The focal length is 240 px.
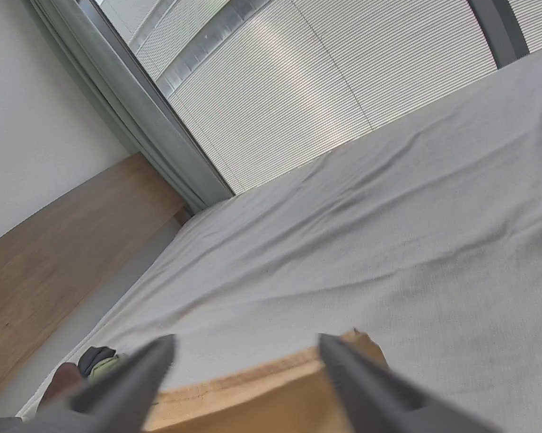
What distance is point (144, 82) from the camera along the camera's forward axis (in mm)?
1048

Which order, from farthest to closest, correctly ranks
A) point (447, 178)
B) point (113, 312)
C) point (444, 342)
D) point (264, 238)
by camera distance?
point (113, 312), point (264, 238), point (447, 178), point (444, 342)

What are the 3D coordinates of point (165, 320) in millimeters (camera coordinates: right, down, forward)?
(-230, 234, 493)

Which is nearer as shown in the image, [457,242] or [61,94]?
[457,242]

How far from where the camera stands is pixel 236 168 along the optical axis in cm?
120.4

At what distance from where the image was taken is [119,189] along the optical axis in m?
1.043

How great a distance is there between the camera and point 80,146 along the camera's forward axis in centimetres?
98.4

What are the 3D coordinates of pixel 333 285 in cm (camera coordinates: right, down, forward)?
(8.5, 9.3, 32.5)

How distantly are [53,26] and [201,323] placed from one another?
169.7 centimetres

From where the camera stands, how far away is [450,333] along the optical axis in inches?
7.18

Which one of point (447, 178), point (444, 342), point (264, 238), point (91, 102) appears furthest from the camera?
point (91, 102)

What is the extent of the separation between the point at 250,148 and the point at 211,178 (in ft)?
0.833

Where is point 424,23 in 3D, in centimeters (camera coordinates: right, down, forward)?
(57.2, -68.0, 66.4)

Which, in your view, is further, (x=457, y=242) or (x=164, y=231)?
(x=164, y=231)

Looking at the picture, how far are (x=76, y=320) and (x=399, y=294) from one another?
1.022 meters

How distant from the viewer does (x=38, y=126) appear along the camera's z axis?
2.683ft

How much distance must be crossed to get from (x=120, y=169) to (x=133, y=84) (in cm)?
42.8

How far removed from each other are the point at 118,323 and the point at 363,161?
833mm

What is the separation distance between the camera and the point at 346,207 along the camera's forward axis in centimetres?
48.0

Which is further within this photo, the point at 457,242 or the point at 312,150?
the point at 312,150

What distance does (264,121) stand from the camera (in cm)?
103.8

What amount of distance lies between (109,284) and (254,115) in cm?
95.5

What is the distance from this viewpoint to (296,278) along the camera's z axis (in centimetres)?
38.3
